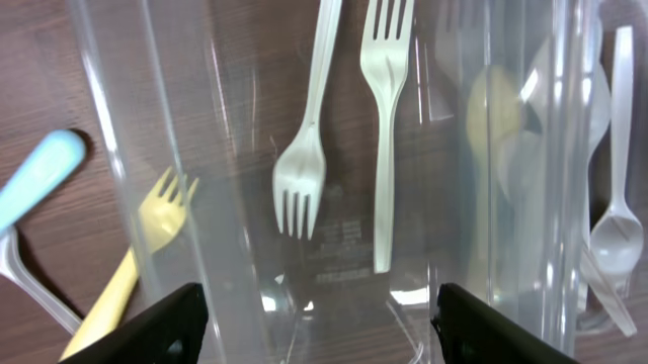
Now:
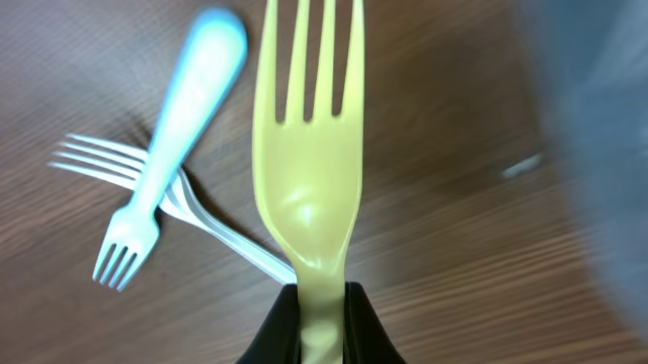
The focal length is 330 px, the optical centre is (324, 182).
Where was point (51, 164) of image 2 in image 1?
out of view
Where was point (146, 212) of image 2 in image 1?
out of view
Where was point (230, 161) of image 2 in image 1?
[57, 231]
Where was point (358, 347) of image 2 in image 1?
on the gripper
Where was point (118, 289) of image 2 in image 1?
out of view
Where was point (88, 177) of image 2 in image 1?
out of view
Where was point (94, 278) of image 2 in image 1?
out of view
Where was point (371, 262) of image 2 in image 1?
hidden
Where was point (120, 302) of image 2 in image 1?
out of view
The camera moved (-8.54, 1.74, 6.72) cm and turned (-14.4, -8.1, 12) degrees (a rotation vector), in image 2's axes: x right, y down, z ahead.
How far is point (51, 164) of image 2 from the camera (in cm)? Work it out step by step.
Same point in image 1: out of view, so can't triangulate
Depth by eye ≈ 16.5 cm
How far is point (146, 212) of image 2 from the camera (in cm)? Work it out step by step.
Same point in image 1: out of view, so can't triangulate
Depth by eye ≈ 17.4 cm
